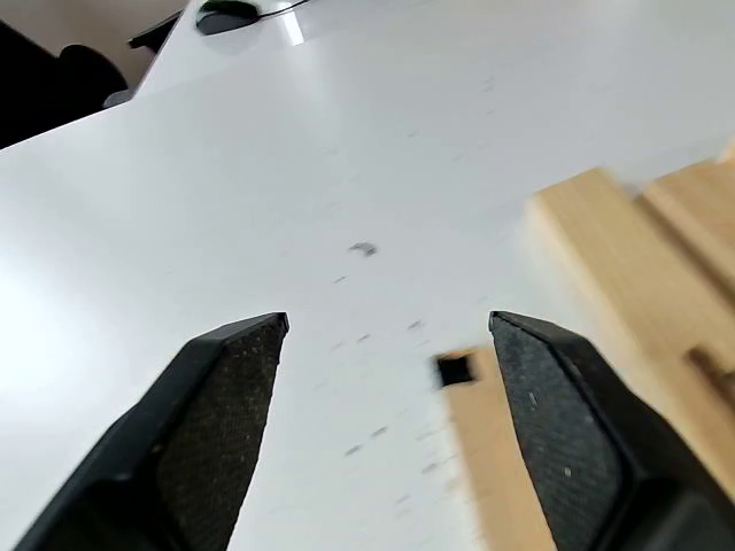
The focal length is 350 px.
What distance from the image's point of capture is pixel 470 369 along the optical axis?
0.444ft

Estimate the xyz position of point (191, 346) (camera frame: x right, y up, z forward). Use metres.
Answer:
(-0.039, -0.010, 0.072)

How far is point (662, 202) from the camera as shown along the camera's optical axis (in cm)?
14.2

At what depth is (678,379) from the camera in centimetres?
10.9

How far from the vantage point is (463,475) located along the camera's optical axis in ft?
0.378

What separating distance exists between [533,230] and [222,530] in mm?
169

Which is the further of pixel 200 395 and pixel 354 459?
pixel 354 459

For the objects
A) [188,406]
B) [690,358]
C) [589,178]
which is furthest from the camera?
[589,178]

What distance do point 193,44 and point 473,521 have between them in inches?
25.64

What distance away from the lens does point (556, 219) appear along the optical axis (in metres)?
0.157

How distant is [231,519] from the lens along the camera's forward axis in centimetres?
6.8

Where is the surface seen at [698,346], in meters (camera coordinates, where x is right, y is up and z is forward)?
(0.103, -0.016, 0.112)

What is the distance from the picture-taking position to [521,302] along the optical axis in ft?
0.495

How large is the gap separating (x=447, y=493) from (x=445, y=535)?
0.012 metres

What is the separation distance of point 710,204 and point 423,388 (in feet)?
0.441

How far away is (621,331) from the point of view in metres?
0.124

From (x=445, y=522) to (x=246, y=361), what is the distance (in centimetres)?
8.2

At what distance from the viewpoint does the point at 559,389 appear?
0.213 ft

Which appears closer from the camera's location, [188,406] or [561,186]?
[188,406]

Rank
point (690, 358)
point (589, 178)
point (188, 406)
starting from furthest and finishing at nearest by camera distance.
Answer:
1. point (589, 178)
2. point (690, 358)
3. point (188, 406)

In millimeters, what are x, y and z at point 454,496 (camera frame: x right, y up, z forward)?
(24, -64, 113)

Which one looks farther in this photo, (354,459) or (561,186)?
(561,186)

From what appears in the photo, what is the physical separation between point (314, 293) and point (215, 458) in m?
0.118
